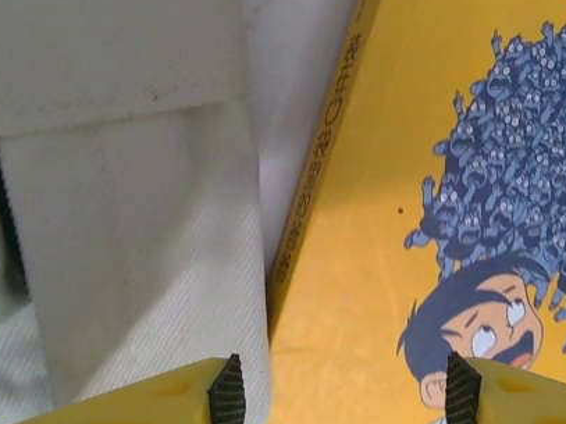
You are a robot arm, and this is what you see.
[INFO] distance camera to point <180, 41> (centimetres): 10.1
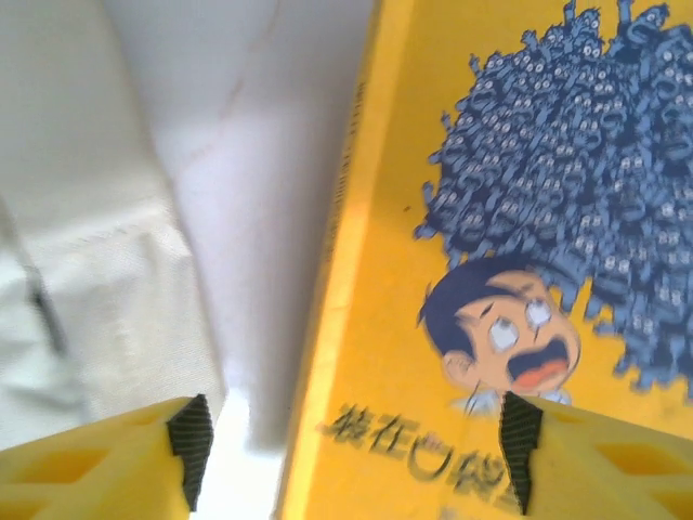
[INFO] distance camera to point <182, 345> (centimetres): 15.1
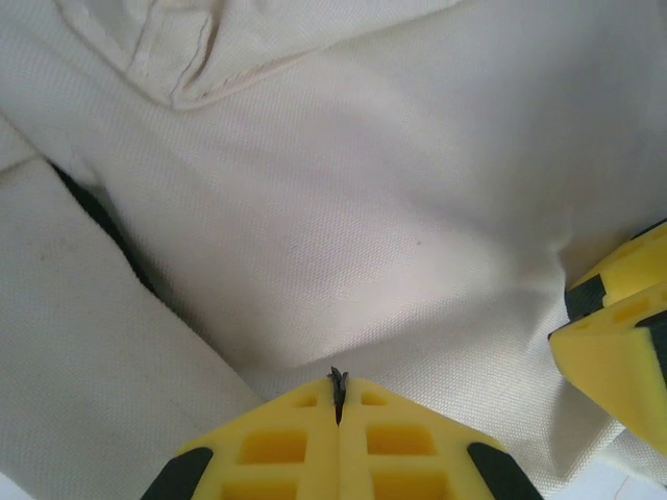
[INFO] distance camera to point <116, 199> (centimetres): 10.5
